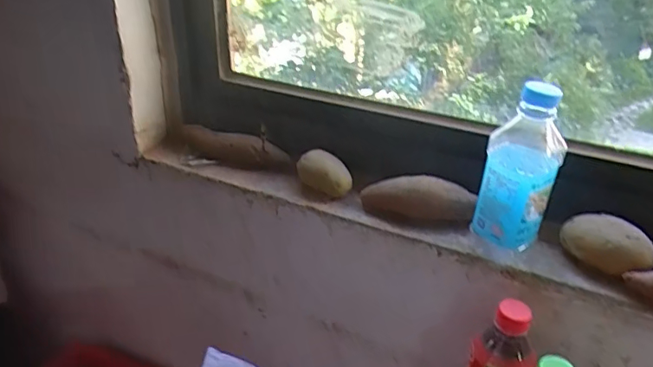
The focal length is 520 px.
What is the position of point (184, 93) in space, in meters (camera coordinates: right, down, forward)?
(-0.200, -0.126, 0.725)

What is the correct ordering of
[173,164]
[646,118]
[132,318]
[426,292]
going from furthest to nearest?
[132,318] → [173,164] → [426,292] → [646,118]

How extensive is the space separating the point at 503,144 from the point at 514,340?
0.18 meters

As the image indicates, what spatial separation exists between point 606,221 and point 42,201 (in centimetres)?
88.8

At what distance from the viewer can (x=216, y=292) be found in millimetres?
750

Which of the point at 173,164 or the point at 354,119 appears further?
the point at 173,164

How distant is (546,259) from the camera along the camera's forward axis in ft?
1.75

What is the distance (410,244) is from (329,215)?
0.10 m

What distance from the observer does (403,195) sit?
1.863ft

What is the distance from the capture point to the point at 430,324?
600 mm

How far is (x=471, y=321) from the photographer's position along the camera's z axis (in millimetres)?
574

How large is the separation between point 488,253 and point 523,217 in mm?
67

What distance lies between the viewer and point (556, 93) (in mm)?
447

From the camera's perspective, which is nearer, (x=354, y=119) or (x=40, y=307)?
(x=354, y=119)

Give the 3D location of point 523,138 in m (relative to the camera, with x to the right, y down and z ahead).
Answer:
(0.181, -0.042, 0.473)

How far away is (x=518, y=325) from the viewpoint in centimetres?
48.0

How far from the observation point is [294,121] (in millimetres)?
654

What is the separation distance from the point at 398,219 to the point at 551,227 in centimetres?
16.0

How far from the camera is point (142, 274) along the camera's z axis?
0.85 metres

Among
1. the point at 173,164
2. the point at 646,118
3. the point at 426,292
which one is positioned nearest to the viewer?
the point at 646,118

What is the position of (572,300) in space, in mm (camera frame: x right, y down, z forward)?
(239, 114, 501)

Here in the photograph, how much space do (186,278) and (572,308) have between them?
52.8 centimetres
